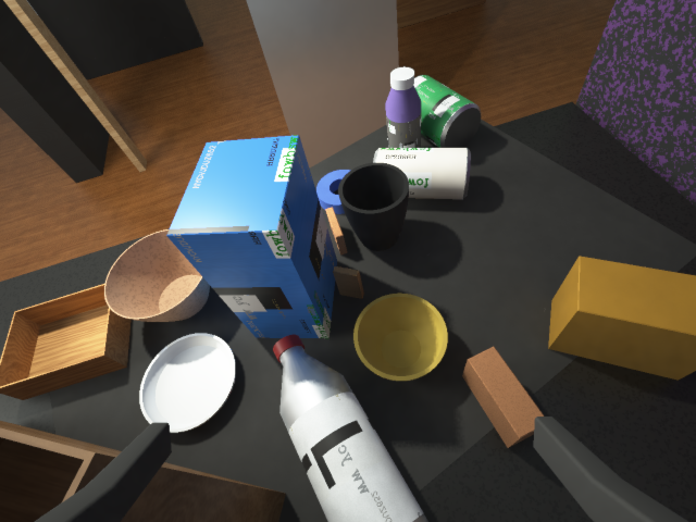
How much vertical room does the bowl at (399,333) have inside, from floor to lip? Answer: Approximately 3.9 cm.
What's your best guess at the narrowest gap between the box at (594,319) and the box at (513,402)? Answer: Approximately 6.4 cm.
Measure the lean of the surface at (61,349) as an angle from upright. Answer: Approximately 90°.
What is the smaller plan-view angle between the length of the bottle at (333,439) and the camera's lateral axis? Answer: Approximately 60°.
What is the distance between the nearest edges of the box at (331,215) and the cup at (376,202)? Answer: Approximately 1.3 cm.
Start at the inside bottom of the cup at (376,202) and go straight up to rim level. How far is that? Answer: Approximately 8.1 cm.
